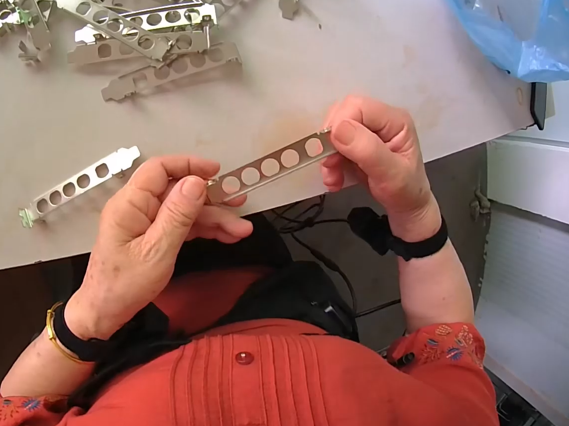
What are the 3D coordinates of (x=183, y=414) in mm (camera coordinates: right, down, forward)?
(-54, 133, 159)

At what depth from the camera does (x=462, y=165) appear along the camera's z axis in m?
1.362

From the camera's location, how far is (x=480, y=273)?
1555 mm

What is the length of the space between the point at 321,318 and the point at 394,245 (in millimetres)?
112

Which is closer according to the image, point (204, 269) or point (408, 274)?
point (408, 274)

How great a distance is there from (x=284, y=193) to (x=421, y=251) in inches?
6.06

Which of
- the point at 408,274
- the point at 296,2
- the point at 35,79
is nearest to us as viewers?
the point at 35,79

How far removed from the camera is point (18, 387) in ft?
0.571

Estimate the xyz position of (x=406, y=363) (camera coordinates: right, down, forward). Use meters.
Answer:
(0.145, 0.164, 0.291)

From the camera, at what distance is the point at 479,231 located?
146.8 cm

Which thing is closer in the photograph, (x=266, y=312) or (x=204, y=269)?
(x=266, y=312)

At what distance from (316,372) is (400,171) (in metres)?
0.156

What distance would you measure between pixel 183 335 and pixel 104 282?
0.448 ft

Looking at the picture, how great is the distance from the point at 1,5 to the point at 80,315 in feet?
0.959

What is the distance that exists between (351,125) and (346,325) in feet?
0.795

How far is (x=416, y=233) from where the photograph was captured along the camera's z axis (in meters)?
0.275

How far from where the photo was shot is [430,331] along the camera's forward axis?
1.006 feet

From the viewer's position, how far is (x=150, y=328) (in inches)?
10.06

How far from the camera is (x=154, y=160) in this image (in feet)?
0.656

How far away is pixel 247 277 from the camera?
379 mm

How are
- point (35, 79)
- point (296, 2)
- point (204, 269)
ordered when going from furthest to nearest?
point (204, 269)
point (296, 2)
point (35, 79)

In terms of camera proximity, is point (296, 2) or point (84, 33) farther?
point (296, 2)

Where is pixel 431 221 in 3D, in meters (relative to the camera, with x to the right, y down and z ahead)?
(0.143, 0.011, 0.270)
